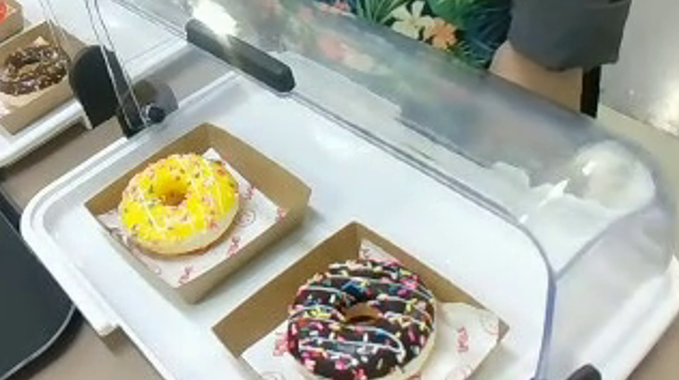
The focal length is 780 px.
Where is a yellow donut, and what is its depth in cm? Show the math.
Position in the image: (179, 202)
Endpoints: (121, 205), (237, 205)
Apparent size = 237 - 121 = 116 px
True size: about 9.3 cm
Depth = focal length * true size / apparent size = 780 * 9.3 / 116 = 62.5 cm
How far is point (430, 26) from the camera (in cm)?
68.9
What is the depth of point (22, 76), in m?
0.813
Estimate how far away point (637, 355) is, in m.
0.410
